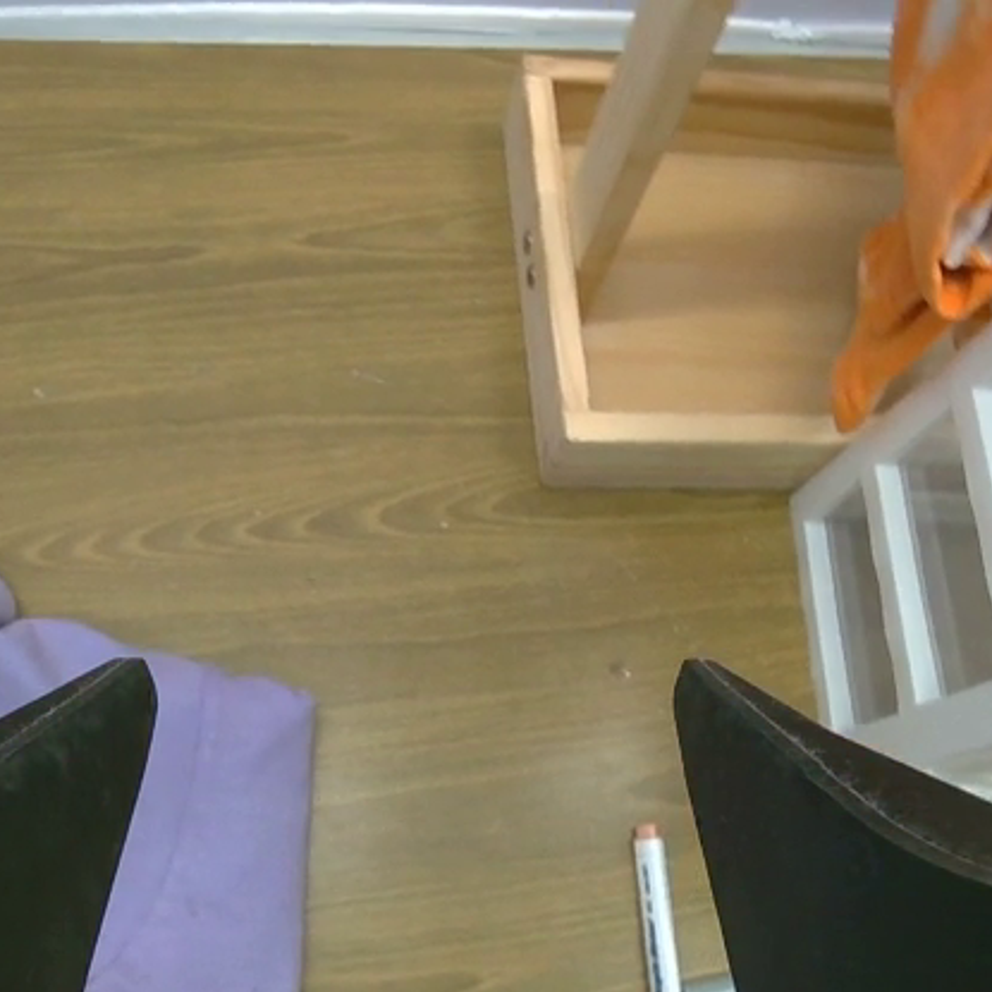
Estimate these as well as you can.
Operator: For the purple cloth seen at x=185, y=888 to end up at the white tray seen at x=983, y=491, does it shift right or left?
Robot: right
Operator: In the image, going from the white tray seen at x=983, y=491 to the purple cloth seen at x=185, y=888, is the direction up or down?
Robot: down
